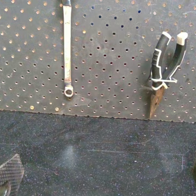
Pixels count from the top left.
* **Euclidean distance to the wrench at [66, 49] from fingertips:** 25.7 cm.
